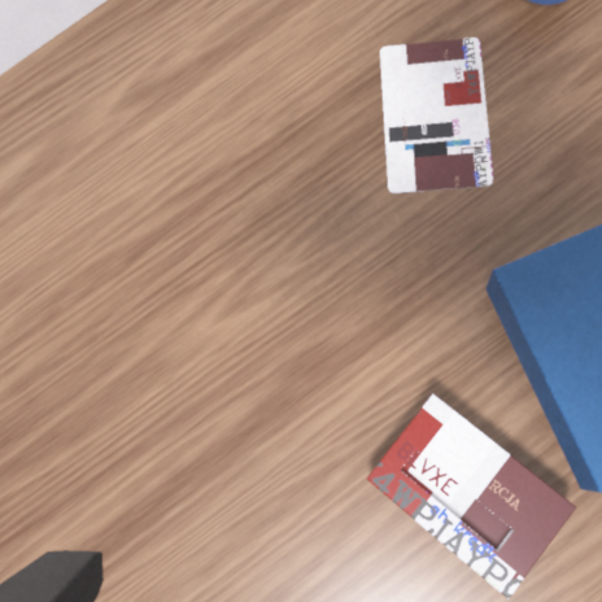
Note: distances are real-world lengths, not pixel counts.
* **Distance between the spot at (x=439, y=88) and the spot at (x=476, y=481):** 0.20m
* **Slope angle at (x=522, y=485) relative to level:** 0°
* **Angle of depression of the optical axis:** 74°
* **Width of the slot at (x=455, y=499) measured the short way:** 0.01m
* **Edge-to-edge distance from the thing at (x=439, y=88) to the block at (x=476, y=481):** 0.11m
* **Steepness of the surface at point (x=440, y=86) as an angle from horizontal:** 0°
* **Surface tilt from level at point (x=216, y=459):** 0°
